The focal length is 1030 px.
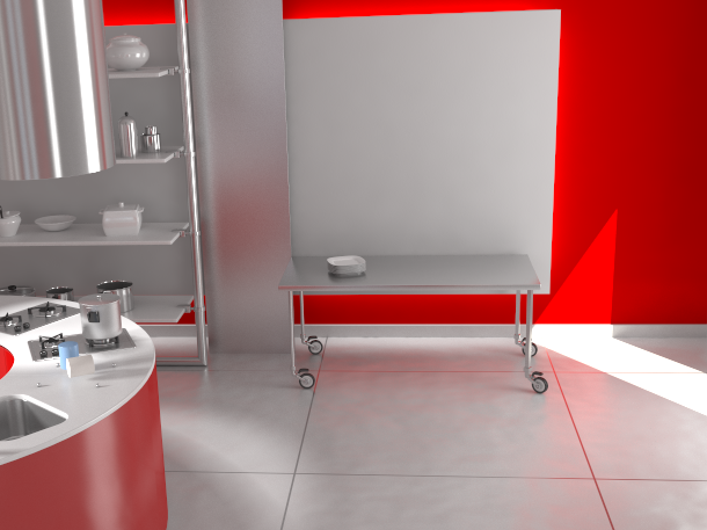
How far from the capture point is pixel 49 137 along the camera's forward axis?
4.27 metres

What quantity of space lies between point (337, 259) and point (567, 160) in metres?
1.71

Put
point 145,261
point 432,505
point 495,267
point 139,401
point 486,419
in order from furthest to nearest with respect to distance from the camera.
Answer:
point 145,261
point 495,267
point 486,419
point 432,505
point 139,401

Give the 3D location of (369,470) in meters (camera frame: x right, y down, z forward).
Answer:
(0.08, 1.06, 5.27)

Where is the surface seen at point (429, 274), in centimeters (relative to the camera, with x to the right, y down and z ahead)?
(46, 6, 636)

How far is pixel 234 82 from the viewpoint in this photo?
21.6ft

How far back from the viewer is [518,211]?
6.77 meters

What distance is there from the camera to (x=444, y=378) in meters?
6.53

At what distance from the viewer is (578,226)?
708 cm

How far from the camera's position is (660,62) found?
678 cm

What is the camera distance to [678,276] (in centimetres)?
713

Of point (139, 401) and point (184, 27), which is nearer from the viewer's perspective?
point (139, 401)

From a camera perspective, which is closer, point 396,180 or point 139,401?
point 139,401

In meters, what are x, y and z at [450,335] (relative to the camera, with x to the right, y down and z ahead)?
(0.68, 0.50, 7.30)

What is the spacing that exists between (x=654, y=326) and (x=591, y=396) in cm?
124

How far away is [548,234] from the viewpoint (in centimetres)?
680

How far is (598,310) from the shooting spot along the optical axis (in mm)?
7221

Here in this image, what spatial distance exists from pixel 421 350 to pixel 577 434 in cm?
160

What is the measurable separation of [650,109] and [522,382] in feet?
6.49

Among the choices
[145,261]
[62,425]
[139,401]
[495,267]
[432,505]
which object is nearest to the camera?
[62,425]

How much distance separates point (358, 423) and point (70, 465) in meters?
2.45

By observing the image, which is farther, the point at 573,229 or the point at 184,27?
the point at 573,229

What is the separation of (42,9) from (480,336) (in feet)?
13.5
